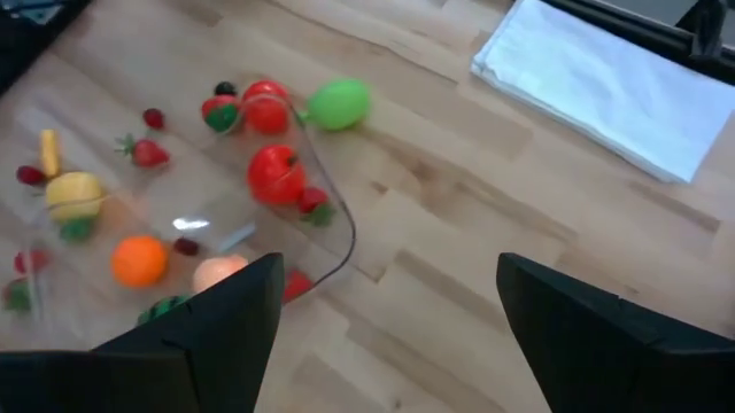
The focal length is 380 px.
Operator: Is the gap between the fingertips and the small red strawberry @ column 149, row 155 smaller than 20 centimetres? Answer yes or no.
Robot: no
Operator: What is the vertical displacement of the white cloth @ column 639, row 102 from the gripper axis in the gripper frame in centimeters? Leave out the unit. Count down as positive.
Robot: -2.2
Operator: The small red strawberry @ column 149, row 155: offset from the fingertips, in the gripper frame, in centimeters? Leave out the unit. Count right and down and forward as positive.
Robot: [-25.3, 3.8, 31.4]
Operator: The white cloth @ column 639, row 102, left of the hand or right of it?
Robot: right
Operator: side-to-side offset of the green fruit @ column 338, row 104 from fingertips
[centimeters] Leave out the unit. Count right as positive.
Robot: -3.9
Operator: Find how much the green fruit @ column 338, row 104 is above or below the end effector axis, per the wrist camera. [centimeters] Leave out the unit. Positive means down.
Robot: -1.8
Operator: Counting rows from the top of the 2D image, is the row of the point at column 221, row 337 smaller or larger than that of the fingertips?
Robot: larger
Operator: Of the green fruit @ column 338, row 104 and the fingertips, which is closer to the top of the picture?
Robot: the green fruit @ column 338, row 104
